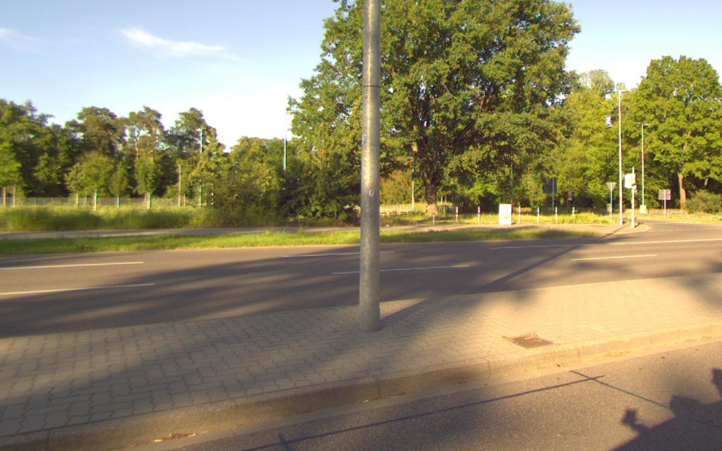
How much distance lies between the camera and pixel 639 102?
72.3 meters

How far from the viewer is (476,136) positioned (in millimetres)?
42443

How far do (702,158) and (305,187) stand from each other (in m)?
64.2

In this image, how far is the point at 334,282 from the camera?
8816mm

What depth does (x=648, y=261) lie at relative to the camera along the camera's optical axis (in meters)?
11.6

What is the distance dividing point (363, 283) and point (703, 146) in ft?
263

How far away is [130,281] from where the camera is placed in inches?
364

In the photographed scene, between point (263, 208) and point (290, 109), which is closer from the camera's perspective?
point (263, 208)

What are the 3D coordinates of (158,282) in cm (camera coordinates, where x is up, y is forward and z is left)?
(-81, 916, 307)

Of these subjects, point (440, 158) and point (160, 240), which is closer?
point (160, 240)

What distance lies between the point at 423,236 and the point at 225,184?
1052cm

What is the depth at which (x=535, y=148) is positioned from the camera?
38.7 meters

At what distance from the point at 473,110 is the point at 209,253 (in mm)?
29186

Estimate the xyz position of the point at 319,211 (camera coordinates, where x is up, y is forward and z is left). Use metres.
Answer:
(0.64, 26.94, 1.90)

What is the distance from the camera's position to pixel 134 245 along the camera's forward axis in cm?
1582

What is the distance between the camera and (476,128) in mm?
41762

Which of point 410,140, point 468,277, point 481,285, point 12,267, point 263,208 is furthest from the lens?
point 410,140

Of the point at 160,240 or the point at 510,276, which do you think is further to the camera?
the point at 160,240

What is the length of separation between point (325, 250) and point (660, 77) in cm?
7551

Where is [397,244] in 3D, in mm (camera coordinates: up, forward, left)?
(-505, 16130, -1064)

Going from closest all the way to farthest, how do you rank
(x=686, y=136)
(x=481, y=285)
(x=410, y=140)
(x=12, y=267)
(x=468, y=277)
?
1. (x=481, y=285)
2. (x=468, y=277)
3. (x=12, y=267)
4. (x=410, y=140)
5. (x=686, y=136)

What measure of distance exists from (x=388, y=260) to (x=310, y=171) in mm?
15559

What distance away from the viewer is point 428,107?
132 ft
